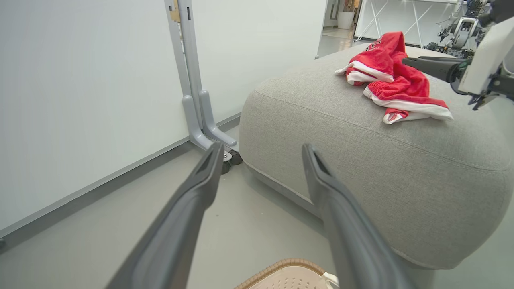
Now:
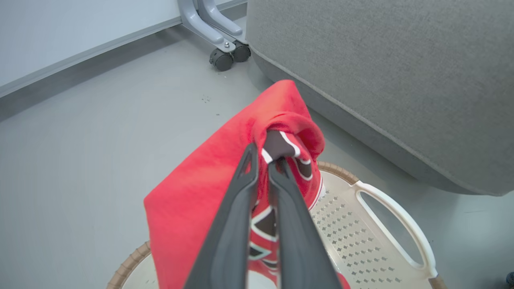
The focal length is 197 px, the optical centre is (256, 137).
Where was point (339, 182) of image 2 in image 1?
[313, 274]
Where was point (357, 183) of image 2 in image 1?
[324, 274]
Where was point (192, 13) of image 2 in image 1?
[199, 134]
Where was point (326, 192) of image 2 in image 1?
[307, 283]
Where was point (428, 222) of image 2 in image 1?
out of view
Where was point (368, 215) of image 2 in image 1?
out of view
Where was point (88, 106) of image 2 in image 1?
[113, 214]
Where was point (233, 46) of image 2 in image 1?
[230, 155]
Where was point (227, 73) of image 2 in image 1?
[225, 176]
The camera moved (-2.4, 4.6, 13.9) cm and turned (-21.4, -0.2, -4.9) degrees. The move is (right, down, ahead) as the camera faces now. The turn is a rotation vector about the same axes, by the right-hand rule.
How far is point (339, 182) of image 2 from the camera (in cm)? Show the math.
In image 1: (313, 274)
Lens distortion: small
With the camera's turn undone = (313, 274) rotated by (21.4, 0.2, 4.9) degrees = (297, 188)
Shift in x = 297 - 339 = -42 px
Pixels from centre = 297 - 256 = 41 px
Depth = (focal length · move right - pixels from centre · move ahead) / shift = (197 · (-2.4) - 41 · 13.9) / (-42) = (-472.8 - 569.9) / (-42) = -1042.7 / (-42) = 24.8 cm
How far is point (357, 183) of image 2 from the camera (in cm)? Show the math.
In image 1: (324, 274)
Lens distortion: small
With the camera's turn undone = (324, 274) rotated by (21.4, 0.2, 4.9) degrees = (307, 188)
Shift in x = 307 - 357 = -50 px
Pixels from centre = 307 - 256 = 51 px
Depth = (focal length · move right - pixels from centre · move ahead) / shift = (197 · (-2.4) - 51 · 13.9) / (-50) = (-472.8 - 708.9) / (-50) = -1181.7 / (-50) = 23.6 cm
